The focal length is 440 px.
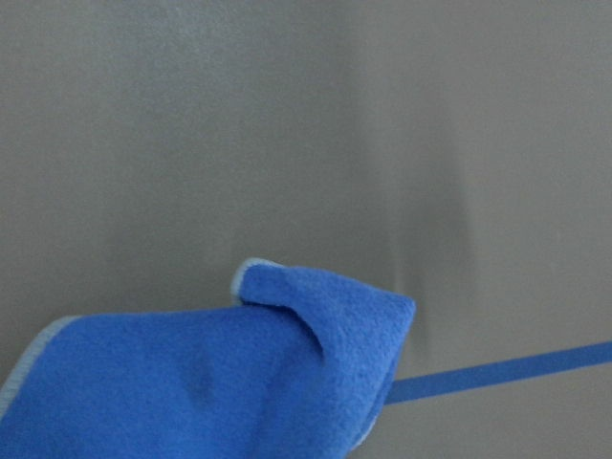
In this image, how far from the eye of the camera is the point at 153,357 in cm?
17.0

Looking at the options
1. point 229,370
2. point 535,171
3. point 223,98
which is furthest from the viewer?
point 535,171

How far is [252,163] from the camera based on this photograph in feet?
0.631

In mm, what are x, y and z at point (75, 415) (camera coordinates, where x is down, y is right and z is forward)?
(72, -89, 169)

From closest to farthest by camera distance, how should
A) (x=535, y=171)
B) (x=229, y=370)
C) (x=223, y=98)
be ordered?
(x=229, y=370) → (x=223, y=98) → (x=535, y=171)

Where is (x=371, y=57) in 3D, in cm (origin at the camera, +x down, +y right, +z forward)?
(-7.7, 2.9, 20.0)

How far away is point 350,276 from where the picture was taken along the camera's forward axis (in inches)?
7.80

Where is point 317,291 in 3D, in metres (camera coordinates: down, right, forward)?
(0.022, 0.004, 0.154)

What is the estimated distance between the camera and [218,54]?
0.626 ft

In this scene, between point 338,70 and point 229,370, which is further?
point 338,70

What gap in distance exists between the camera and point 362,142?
199 mm

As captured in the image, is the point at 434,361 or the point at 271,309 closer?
the point at 271,309

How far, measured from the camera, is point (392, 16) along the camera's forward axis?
20.2 centimetres

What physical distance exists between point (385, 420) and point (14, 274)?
0.170m

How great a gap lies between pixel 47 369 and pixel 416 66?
200mm

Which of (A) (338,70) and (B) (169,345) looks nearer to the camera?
(B) (169,345)

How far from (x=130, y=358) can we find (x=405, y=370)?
0.118 meters

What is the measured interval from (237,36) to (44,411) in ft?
0.560

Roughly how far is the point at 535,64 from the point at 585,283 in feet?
0.357

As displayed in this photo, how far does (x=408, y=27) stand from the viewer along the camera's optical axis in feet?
0.666

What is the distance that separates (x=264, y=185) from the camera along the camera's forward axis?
0.633 ft

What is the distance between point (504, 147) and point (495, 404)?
0.122m

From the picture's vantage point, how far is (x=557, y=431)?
0.697 ft
